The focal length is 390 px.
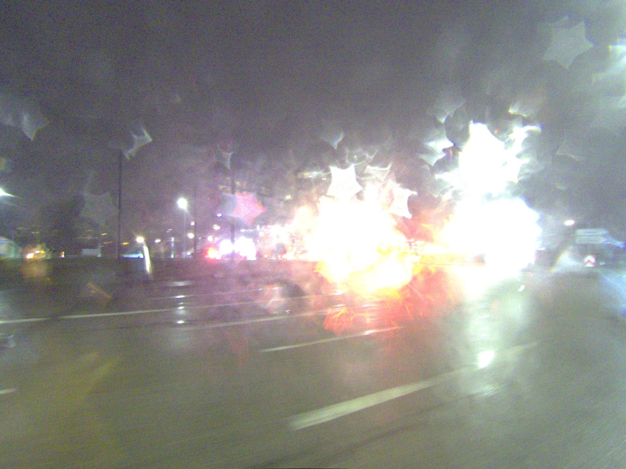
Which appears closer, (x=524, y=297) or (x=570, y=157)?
(x=524, y=297)

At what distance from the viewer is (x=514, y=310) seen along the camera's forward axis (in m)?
8.98

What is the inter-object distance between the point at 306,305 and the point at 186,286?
534cm

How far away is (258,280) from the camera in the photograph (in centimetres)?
1507

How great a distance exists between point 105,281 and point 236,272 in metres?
5.18

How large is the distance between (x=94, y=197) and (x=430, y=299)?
234 ft

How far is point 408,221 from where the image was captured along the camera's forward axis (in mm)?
60457

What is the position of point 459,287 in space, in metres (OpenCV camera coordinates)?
(5.18, 1.81, 13.73)

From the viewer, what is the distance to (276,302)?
9.60m

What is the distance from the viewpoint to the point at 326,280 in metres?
14.7

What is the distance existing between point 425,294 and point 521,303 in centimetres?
256

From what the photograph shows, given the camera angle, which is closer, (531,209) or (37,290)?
(37,290)

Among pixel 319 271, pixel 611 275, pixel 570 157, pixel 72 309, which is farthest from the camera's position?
pixel 570 157

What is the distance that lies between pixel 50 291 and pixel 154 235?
6537 cm

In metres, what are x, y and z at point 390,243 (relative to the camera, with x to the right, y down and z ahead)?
(12.23, 1.34, 61.12)

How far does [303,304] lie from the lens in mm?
9501

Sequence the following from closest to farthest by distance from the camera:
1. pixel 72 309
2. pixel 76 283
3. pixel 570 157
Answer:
pixel 72 309, pixel 76 283, pixel 570 157

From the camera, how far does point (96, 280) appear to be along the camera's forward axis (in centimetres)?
1383

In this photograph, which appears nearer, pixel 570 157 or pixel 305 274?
pixel 305 274

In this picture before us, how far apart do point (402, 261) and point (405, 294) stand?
69.0ft

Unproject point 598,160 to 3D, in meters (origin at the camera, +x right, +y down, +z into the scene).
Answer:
(19.12, -4.77, 26.11)

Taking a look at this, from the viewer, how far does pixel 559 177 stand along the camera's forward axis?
27396mm

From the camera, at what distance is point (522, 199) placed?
33.9m
